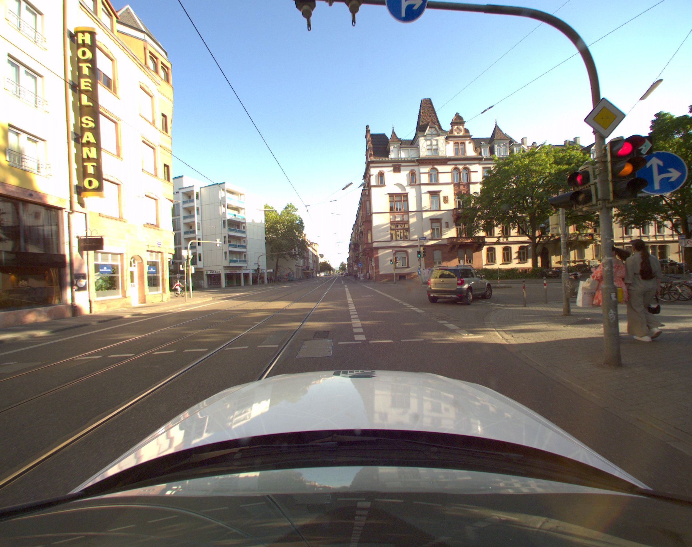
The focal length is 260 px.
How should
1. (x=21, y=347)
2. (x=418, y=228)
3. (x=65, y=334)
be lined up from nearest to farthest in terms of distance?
1. (x=21, y=347)
2. (x=65, y=334)
3. (x=418, y=228)

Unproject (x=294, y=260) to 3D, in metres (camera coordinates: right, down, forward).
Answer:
(-15.49, -3.20, 71.71)

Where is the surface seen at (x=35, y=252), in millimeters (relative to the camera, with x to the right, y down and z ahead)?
(-13214, -788, 10857)

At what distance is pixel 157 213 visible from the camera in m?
18.0

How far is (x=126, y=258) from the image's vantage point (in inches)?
599

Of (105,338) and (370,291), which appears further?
(370,291)

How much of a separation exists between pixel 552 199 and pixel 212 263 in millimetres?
50513

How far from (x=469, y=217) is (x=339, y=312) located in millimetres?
26466

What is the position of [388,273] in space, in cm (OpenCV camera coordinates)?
(533, 21, 3660)

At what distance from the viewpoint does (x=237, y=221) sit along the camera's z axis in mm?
48150

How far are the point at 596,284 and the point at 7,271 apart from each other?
21076mm

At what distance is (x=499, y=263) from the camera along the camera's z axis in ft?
122

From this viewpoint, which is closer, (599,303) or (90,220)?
(599,303)

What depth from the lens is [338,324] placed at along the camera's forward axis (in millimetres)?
7505

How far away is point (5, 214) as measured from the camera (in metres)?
9.99

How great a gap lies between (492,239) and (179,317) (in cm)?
3865

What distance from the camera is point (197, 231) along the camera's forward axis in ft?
152

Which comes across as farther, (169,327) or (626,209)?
(626,209)

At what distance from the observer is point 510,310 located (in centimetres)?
902

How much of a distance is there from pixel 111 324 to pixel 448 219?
36673 mm

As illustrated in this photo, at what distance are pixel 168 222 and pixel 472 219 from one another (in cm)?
3017

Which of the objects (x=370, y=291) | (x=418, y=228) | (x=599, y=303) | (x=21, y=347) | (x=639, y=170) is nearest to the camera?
(x=639, y=170)

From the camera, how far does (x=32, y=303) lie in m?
11.9
